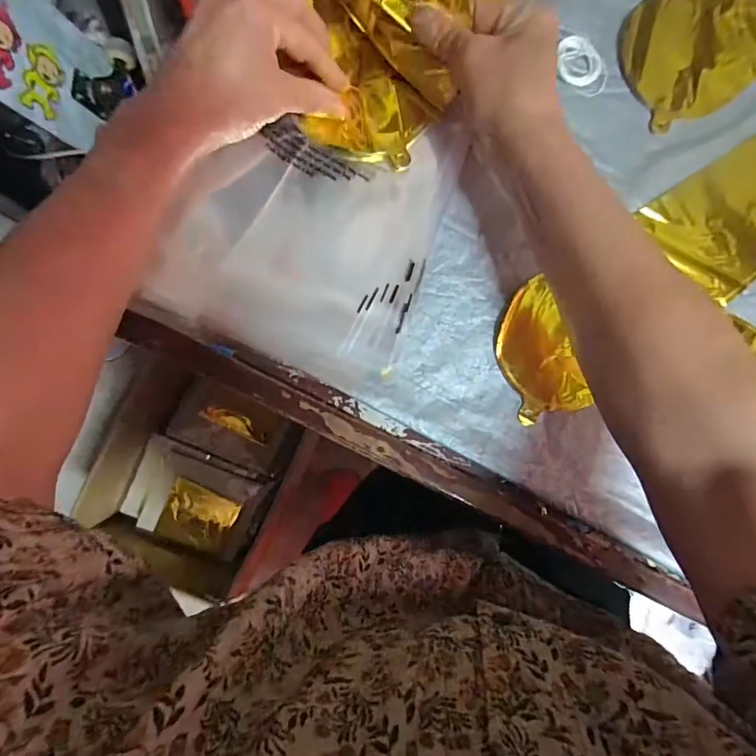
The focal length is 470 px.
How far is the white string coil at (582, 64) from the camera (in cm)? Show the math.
Edges: (582, 36), (582, 95)
Physical size ≈ 4.9 cm
Apparent size = 95 − 36 = 59 px
Depth = focal length × physical size ÷ apparent size = 470 × 4.9 ÷ 59 = 39.0 cm
